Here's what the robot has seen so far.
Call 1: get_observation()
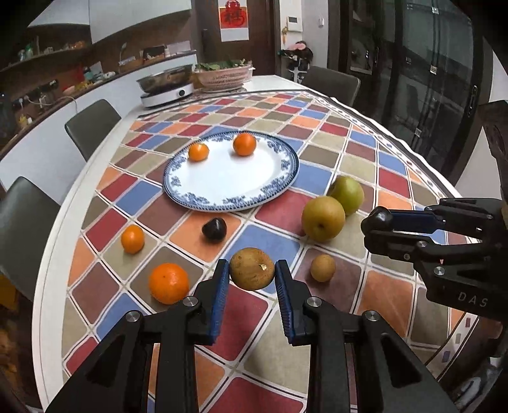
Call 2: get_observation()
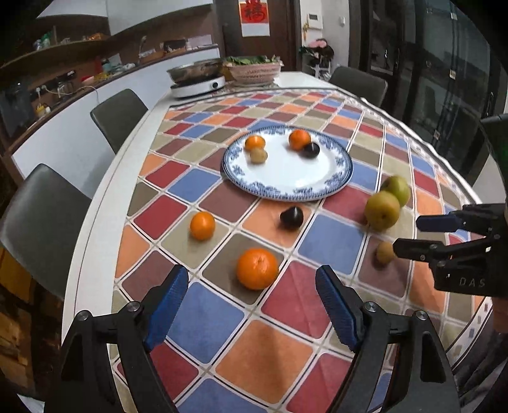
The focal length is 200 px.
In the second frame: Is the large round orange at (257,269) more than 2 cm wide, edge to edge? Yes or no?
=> Yes.
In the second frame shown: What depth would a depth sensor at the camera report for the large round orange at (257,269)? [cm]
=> That's 17.1 cm.
